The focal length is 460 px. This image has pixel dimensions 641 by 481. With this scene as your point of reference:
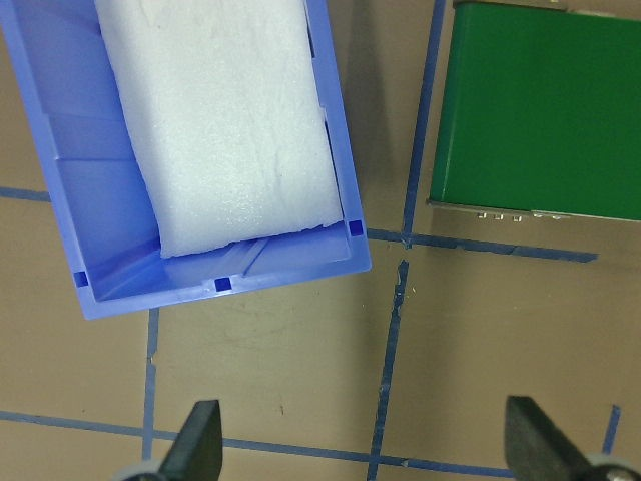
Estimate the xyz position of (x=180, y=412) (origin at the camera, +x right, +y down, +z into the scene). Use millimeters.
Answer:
(-149, 178, 486)

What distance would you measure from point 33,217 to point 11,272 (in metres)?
0.062

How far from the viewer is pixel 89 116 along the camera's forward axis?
0.351 metres

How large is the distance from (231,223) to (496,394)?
1.039 ft

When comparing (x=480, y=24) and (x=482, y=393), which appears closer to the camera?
(x=480, y=24)

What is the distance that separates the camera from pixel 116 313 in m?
0.322

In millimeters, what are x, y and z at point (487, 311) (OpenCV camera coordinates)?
(162, 68, 459)

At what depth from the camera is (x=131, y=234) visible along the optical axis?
382 millimetres

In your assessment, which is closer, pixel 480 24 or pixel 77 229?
pixel 77 229

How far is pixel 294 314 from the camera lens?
463 millimetres

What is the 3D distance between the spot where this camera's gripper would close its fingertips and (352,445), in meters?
0.364

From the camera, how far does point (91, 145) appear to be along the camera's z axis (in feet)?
1.139

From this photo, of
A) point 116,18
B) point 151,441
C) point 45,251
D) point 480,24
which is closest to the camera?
point 480,24

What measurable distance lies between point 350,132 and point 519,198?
0.159m

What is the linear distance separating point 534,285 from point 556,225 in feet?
0.199

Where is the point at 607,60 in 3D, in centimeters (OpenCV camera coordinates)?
(21.4, -13.7, 34.9)

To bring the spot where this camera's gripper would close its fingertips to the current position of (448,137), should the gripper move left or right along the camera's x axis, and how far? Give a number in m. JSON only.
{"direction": "right", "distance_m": 0.085}

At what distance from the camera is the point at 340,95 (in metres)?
0.291

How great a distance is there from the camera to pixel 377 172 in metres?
0.436

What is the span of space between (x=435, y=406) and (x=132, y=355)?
31.5 centimetres

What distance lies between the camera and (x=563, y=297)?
45.6 centimetres

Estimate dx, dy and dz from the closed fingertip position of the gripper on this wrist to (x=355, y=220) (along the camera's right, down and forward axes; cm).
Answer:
(0.8, -7.1, 14.4)

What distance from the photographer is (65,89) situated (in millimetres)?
327

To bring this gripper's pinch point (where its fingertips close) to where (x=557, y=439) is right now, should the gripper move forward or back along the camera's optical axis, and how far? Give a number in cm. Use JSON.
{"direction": "back", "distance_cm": 4.3}

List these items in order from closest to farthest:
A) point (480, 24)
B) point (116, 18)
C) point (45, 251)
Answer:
point (480, 24)
point (116, 18)
point (45, 251)

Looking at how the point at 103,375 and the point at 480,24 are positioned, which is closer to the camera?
the point at 480,24

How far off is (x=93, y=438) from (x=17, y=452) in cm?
8.8
